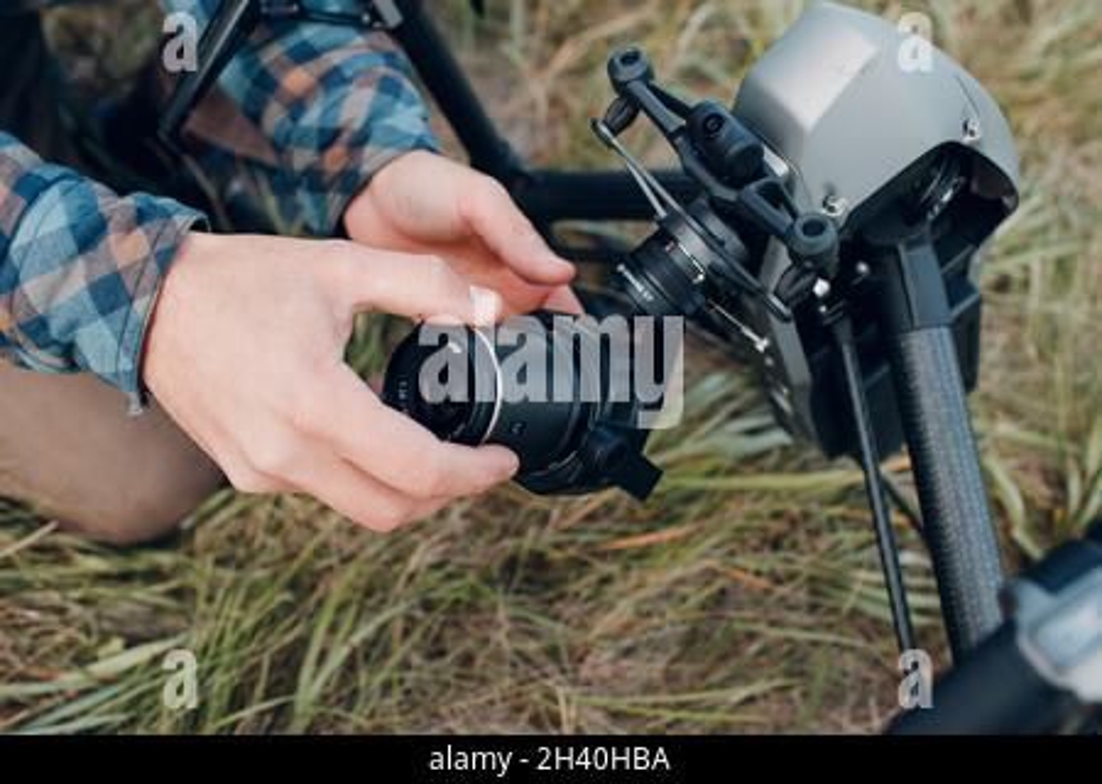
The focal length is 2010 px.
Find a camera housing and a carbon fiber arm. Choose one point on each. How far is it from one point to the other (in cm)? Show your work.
Camera housing: at (530, 400), depth ≈ 87.0 cm
Carbon fiber arm: at (948, 483), depth ≈ 92.2 cm
Offset across the image ≈ 19.5 cm
Depth offset = 92.2 − 87.0 = 5.2 cm
Distance = √(offset across the image² + depth offset²) = √(19.5² + 5.2²) = 20.2 cm
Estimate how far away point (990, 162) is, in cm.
92.5
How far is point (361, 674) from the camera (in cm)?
118.7
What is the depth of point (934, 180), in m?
0.92
